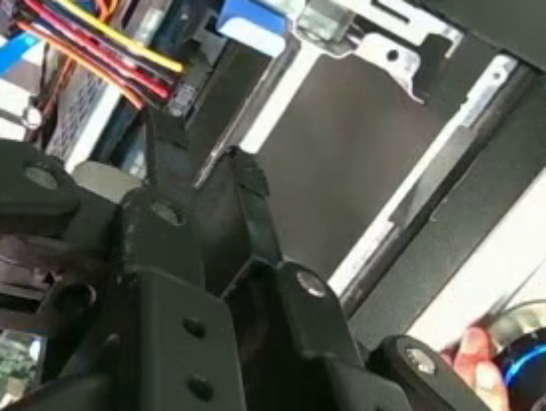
> How long would a straight line from the surface at (521, 182) to the surface at (303, 126) be?
Straight-line distance, the surface at (521, 182) to the surface at (303, 126): 12.8 cm.
> What's nearer the camera in this picture, the surface at (417, 84) or the surface at (218, 218)?
Of the two, the surface at (417, 84) and the surface at (218, 218), the one nearest the camera is the surface at (218, 218).
> State how much farther from the camera the surface at (521, 182) is than the surface at (228, 278).
The surface at (521, 182) sits deeper in the scene than the surface at (228, 278), by 8.1 cm.
> What's the range from the camera to the surface at (325, 318)?
From the viewpoint of this photo, the surface at (325, 318) is 12.1 cm away.
> For this image, determine the depth of the surface at (321, 16).
From where the picture was taken, the surface at (321, 16) is about 20.0 cm away.
> Say how far the surface at (218, 218) is from the surface at (417, 84).
As the crow flies, the surface at (218, 218) to the surface at (417, 84) is 8.5 cm.
> For this image, determine the depth of the surface at (303, 126).
From the look of it, the surface at (303, 126) is 33.1 cm from the camera.
> Report the point-to-point distance between the surface at (228, 278) and the surface at (321, 16).
Between the surface at (228, 278) and the surface at (321, 16), the distance is 9.0 cm.
